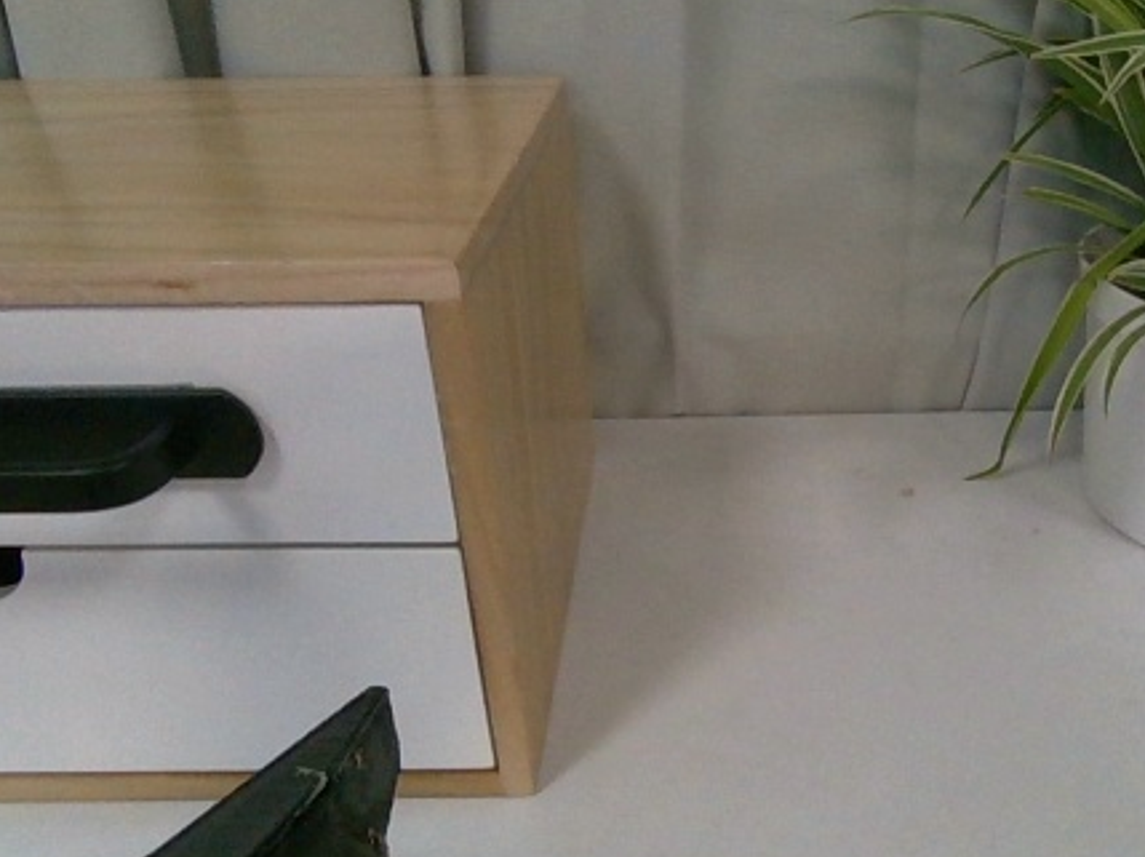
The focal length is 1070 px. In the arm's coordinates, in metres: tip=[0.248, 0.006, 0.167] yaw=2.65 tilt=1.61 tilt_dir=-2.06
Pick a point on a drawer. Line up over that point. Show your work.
Drawer: at (164, 660)
Going straight down, the gripper lands: below the picture
Gap right in the picture ~ -0.197 m
Gap up in the picture ~ 0.201 m
Picture right, in the arm's axes = (cos(yaw), sin(yaw)) = (cos(2.65), sin(2.65)) = (-0.882, 0.472)
Picture up, in the arm's axes = (-sin(yaw), cos(yaw)) = (-0.472, -0.882)
Move = gap right * picture right + gap up * picture up = -0.197 * (-0.882, 0.472) + 0.201 * (-0.472, -0.882) = (0.079, -0.270) m
Goal = tip + move = (0.248, 0.006) + (0.079, -0.270) = (0.327, -0.264) m
Length of the move = sqrt(0.079**2 + (-0.270)**2) = 0.281 m
Lined up before the move (within 0.02 m)? 0.281 >= 0.02, so no
